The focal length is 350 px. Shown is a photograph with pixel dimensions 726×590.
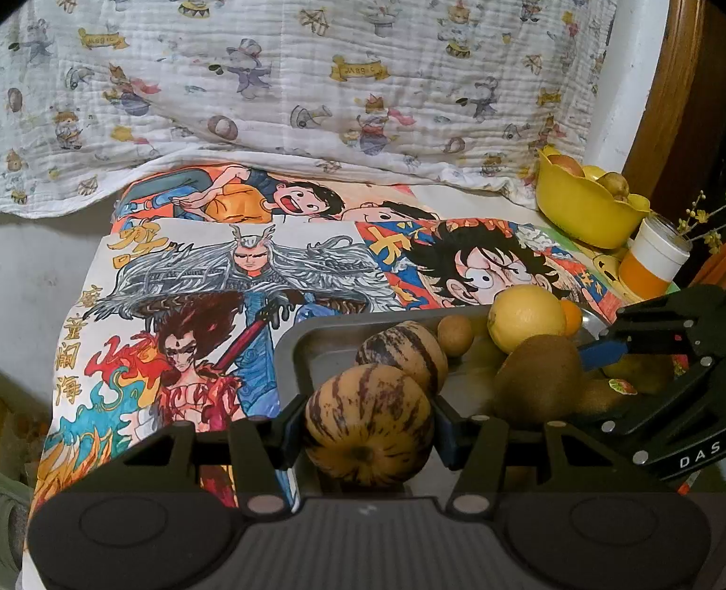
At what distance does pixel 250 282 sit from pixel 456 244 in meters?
0.214

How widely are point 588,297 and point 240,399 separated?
14.02 inches

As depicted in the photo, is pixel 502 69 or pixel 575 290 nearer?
pixel 575 290

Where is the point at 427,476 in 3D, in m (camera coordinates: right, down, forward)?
(0.032, 0.091, 0.157)

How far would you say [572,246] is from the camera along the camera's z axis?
0.437 m

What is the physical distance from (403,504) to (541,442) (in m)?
0.054

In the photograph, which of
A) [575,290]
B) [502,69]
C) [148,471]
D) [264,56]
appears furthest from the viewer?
[502,69]

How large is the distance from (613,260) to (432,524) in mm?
552

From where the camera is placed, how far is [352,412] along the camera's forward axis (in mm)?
113

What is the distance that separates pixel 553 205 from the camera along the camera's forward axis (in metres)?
0.447

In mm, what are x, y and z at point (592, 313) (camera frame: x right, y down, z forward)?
(227, 14, 292)

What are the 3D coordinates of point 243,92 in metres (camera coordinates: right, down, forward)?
(-0.133, -0.227, 0.325)

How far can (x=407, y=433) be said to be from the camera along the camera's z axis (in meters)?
0.111

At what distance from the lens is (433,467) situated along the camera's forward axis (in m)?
0.162

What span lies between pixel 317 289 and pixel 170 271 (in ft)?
0.389

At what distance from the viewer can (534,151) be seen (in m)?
0.500

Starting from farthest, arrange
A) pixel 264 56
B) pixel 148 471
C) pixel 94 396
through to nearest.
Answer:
pixel 264 56
pixel 94 396
pixel 148 471

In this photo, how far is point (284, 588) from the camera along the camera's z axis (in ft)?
0.117

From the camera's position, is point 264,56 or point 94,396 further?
point 264,56

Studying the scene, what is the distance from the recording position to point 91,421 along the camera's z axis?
0.460 feet

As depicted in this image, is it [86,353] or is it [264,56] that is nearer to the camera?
[86,353]

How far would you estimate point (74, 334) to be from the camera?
0.168 metres

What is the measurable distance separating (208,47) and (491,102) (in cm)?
37.4
